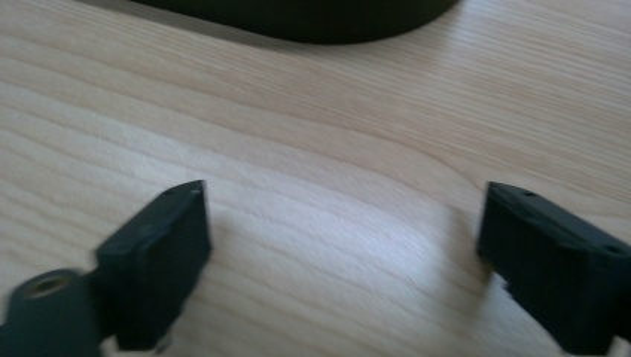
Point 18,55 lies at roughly 5.1 inches from the camera.
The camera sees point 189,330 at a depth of 3.6 inches.
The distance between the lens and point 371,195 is 4.2 inches.
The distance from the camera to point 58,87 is 4.9 inches.
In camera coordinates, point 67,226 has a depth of 4.1 inches.
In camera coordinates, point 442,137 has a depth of 4.6 inches.
